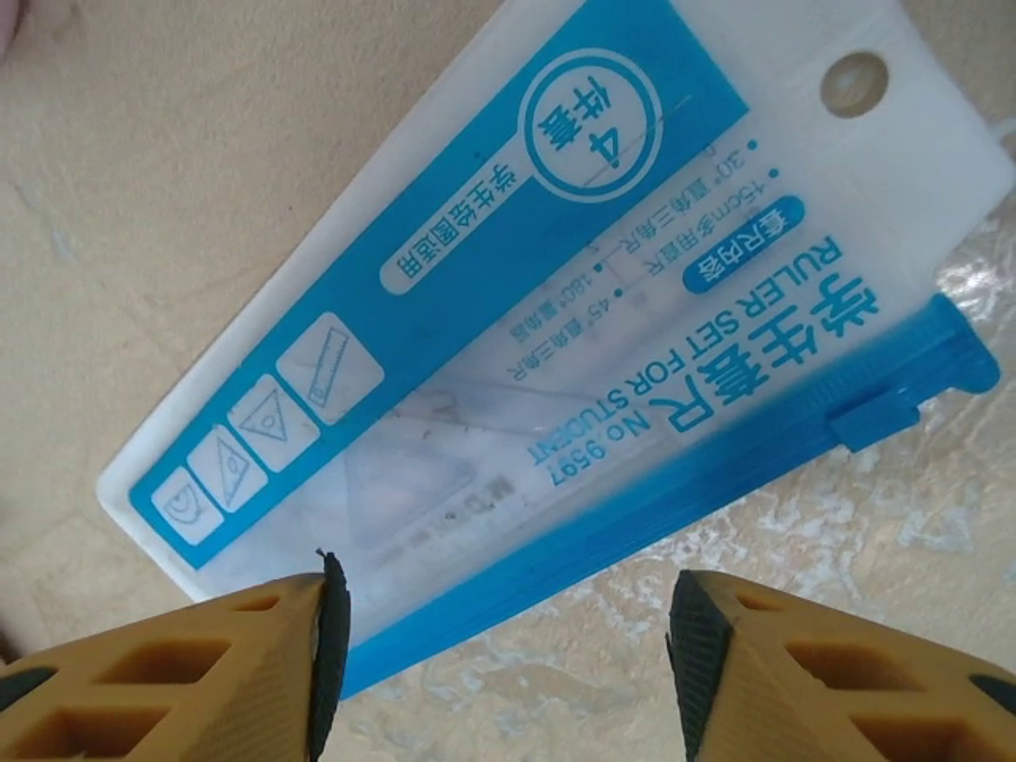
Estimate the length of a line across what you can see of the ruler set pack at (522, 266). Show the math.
Actual size ≈ 8.7 cm
Endpoints: (435, 85), (655, 541)
Apparent size = √((655 − 435)² + (541 − 85)²) = 506 px
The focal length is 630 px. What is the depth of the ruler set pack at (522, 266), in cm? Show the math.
Depth = focal length × actual size / apparent size = 630 × 8.7 / 506 = 10.8 cm
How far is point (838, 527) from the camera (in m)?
0.111
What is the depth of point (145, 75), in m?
0.111
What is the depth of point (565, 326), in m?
0.104
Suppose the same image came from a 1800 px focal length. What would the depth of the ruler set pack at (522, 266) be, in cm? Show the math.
Depth = focal length × actual size / apparent size = 1800 × 8.7 / 506 = 30.9 cm
